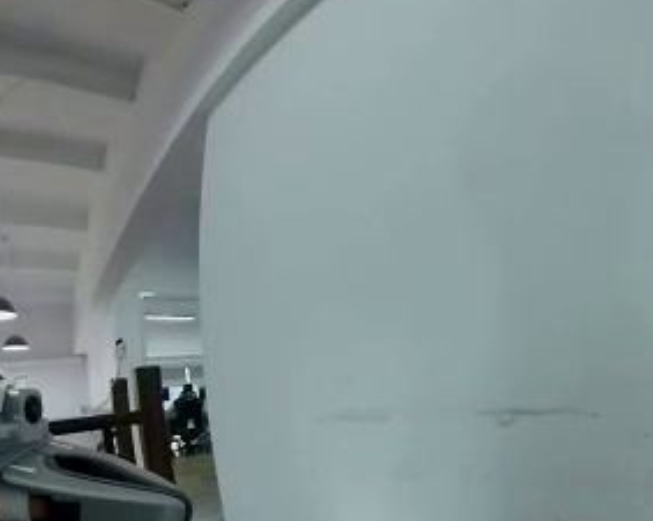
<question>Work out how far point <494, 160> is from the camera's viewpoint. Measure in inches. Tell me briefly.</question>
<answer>Close to 18.0 in.</answer>
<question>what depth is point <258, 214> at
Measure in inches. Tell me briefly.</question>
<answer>Somewhere near 36.2 in.</answer>
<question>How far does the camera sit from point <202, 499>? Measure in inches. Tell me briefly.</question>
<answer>Close to 107.9 in.</answer>
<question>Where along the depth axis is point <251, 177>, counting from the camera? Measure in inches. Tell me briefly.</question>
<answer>38.9 in from the camera.</answer>
